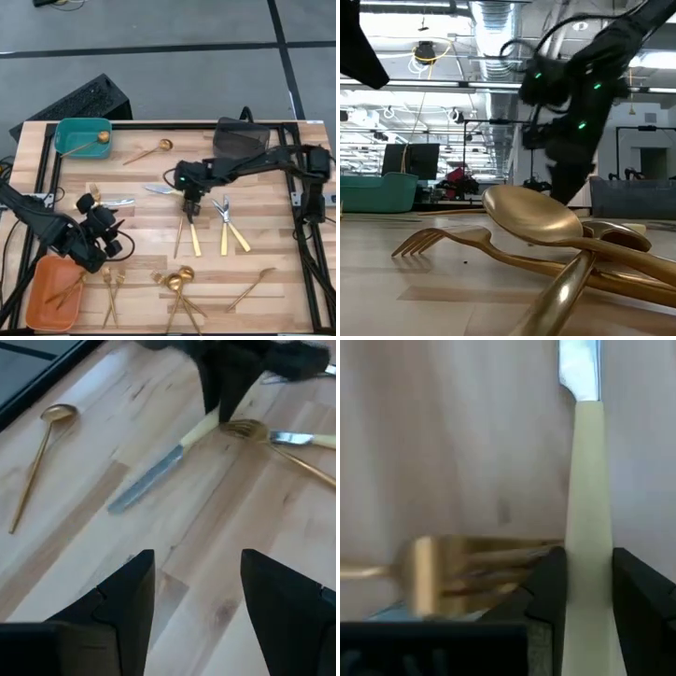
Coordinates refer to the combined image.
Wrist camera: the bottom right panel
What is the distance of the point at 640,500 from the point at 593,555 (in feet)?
0.106

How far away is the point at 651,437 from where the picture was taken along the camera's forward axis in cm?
11.3

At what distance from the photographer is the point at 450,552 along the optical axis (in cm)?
11.2

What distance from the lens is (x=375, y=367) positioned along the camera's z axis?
0.450 feet

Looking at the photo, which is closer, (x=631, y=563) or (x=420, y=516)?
(x=631, y=563)

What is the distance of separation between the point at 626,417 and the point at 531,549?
0.211 feet

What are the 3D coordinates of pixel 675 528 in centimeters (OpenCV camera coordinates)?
(6.6, 0.8, 11.0)

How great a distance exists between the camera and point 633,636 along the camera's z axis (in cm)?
7.9

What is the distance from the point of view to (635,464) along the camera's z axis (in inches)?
4.48

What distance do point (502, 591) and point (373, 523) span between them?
62 mm

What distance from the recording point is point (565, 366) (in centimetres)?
11.1

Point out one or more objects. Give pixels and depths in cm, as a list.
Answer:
- gold fork (459, 564): 11.1 cm
- knife (581, 499): 10.3 cm

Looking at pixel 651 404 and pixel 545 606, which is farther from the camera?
pixel 651 404

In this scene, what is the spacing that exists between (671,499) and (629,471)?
0.020m

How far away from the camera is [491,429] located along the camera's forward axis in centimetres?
12.6

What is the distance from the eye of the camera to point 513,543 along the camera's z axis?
11.5 centimetres

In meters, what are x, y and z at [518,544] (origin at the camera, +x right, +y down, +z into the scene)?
(0.004, 0.014, 0.116)
